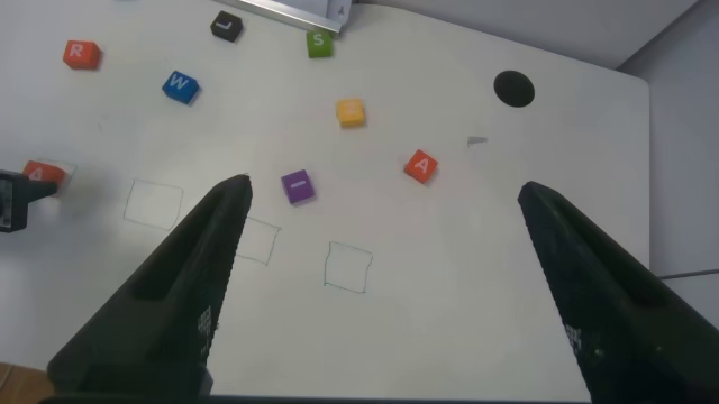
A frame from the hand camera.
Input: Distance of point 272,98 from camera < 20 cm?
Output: No
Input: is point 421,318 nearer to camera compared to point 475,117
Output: Yes
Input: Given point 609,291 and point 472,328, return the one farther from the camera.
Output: Point 472,328 is the more distant one.
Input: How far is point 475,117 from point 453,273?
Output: The distance is about 21.1 cm.
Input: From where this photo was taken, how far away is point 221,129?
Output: Around 44.1 cm.
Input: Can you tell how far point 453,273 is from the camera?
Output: It's about 42.0 cm away.
